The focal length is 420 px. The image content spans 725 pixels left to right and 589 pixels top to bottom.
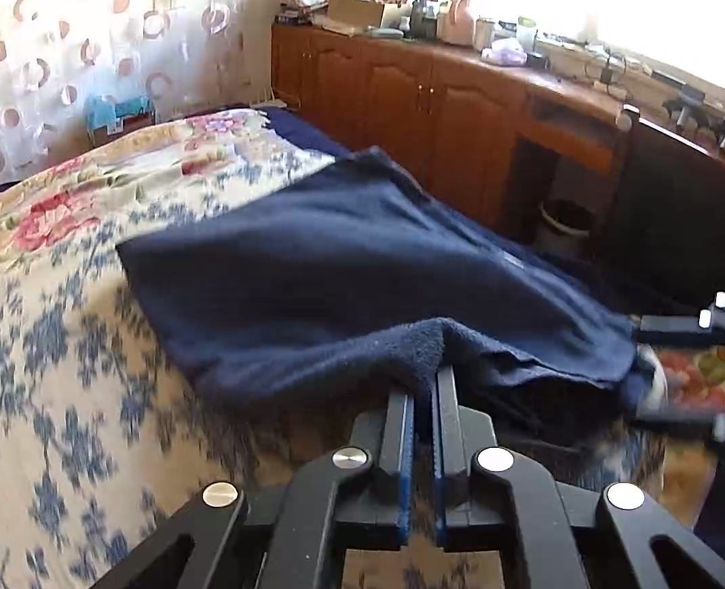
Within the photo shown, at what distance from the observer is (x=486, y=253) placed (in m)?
0.287

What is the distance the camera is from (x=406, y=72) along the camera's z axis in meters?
1.443

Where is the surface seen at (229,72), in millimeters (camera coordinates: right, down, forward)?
(-732, -1127, 1884)

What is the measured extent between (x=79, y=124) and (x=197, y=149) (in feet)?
3.255

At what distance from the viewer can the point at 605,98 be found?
108.5 centimetres

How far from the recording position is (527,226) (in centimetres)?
155.8

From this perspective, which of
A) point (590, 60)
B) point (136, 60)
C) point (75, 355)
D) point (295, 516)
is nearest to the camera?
point (295, 516)

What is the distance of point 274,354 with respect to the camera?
0.771 ft

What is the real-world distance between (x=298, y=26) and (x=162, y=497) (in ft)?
7.099

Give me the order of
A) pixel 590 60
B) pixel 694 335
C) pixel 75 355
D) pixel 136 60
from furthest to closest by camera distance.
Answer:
pixel 136 60 > pixel 590 60 > pixel 75 355 > pixel 694 335

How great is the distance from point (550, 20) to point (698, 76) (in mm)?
656

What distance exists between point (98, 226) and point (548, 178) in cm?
153.6

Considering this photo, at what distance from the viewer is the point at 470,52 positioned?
53.99 inches

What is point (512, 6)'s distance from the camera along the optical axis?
138.3cm

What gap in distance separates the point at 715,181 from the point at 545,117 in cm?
75.2

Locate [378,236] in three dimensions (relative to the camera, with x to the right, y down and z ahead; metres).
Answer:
(0.011, -0.041, 0.293)

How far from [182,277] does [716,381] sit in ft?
2.507

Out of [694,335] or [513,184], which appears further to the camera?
[513,184]

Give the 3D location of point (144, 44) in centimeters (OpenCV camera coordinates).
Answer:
(-108.3, -113.8, 152.1)

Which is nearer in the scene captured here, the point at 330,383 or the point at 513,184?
the point at 330,383

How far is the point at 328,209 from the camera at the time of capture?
0.344 metres

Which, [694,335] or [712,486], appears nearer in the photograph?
[694,335]

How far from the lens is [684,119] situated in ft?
3.034
